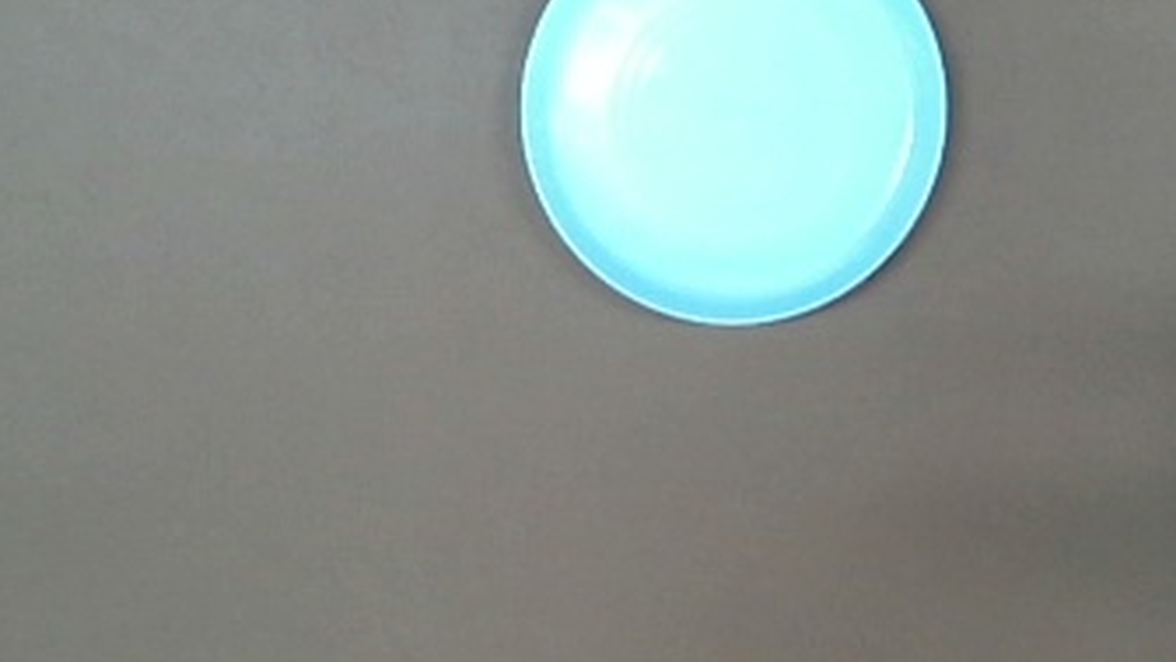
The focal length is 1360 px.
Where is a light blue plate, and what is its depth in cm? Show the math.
Location: (736, 103)
Edges: (523, 110), (946, 110)
Apparent size = 946 - 523 = 423 px
Physical size ≈ 18.6 cm
Depth = focal length × physical size / apparent size = 1360 × 18.6 / 423 = 59.8 cm
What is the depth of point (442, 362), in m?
0.630
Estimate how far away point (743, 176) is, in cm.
60.7
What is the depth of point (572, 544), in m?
0.637
